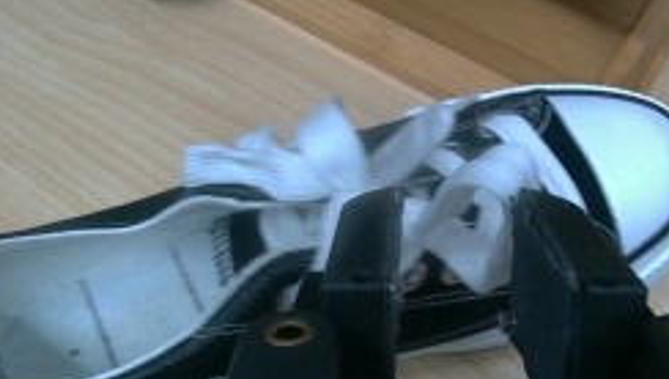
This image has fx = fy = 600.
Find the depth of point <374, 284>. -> 3.0 in
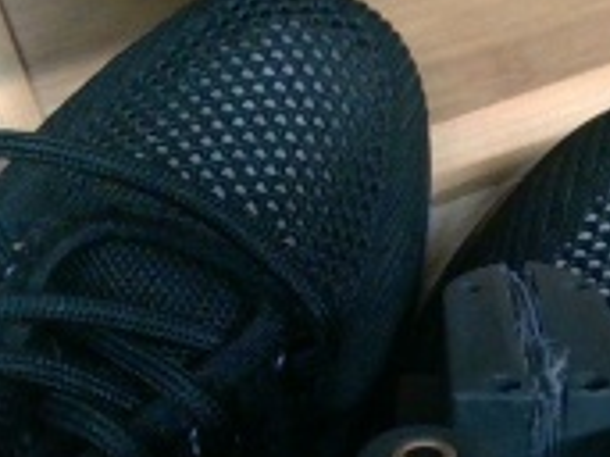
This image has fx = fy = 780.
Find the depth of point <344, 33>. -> 6.9 in
